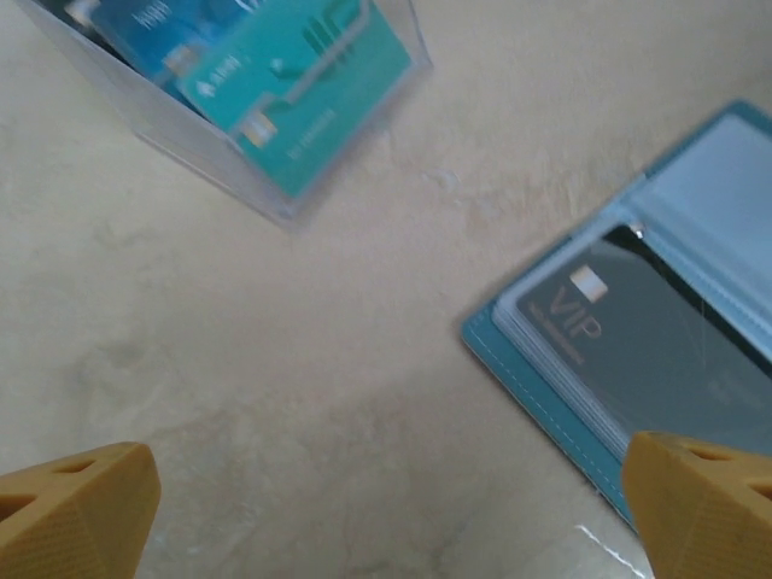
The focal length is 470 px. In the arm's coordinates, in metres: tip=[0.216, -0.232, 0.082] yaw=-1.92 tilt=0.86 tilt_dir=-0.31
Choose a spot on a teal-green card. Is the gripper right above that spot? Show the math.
Teal-green card: at (293, 81)
Where the gripper would land: (392, 469)
Offset right in the image ≈ -0.037 m
Offset up in the image ≈ 0.137 m
Image right, in the arm's axes = (cos(yaw), sin(yaw)) = (cos(-1.92), sin(-1.92)) = (-0.342, -0.940)
Image up, in the arm's axes = (-sin(yaw), cos(yaw)) = (0.940, -0.342)
Move = offset right * image right + offset up * image up = -0.037 * (-0.342, -0.940) + 0.137 * (0.940, -0.342) = (0.141, -0.012) m
Target = tip + move = (0.216, -0.232) + (0.141, -0.012) = (0.357, -0.244) m
Length of the move = sqrt(0.141^2 + (-0.012)^2) = 0.142 m
Lined up (within 0.02 m)? 0.142 >= 0.02, so no
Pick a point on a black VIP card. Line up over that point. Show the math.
Black VIP card: at (666, 364)
Where the gripper would land: (392, 469)
Offset right in the image ≈ 0.092 m
Offset up in the image ≈ 0.033 m
Image right, in the arm's axes = (cos(yaw), sin(yaw)) = (cos(-1.92), sin(-1.92)) = (-0.342, -0.940)
Image up, in the arm's axes = (-sin(yaw), cos(yaw)) = (0.940, -0.342)
Move = offset right * image right + offset up * image up = 0.092 * (-0.342, -0.940) + 0.033 * (0.940, -0.342) = (0.000, -0.098) m
Target = tip + move = (0.216, -0.232) + (0.000, -0.098) = (0.216, -0.330) m
Length of the move = sqrt(0.000^2 + (-0.098)^2) = 0.098 m
Lined up already (within 0.02 m)? 0.098 >= 0.02, so no
